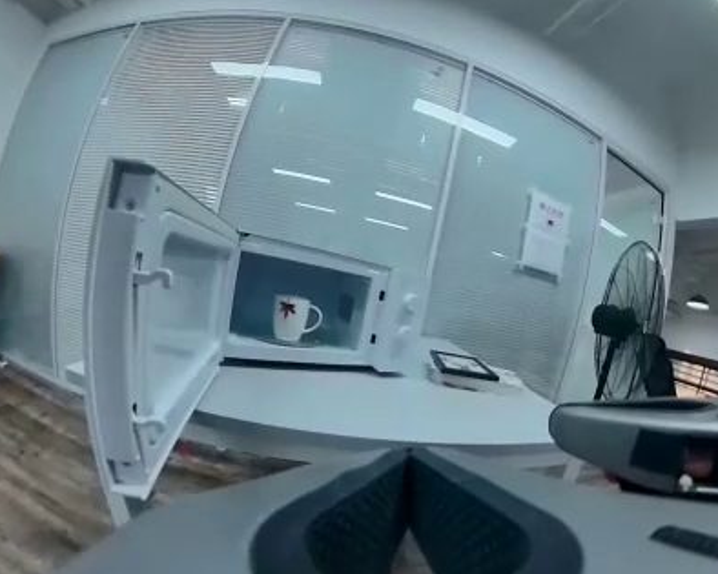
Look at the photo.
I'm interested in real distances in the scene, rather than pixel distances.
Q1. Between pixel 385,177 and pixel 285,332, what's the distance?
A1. 1.03 m

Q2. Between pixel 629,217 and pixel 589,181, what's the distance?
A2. 0.58 m

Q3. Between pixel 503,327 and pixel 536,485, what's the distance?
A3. 1.56 m

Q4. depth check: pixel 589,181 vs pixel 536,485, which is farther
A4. pixel 589,181

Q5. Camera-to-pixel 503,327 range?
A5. 1.40 m

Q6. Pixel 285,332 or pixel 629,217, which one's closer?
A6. pixel 285,332

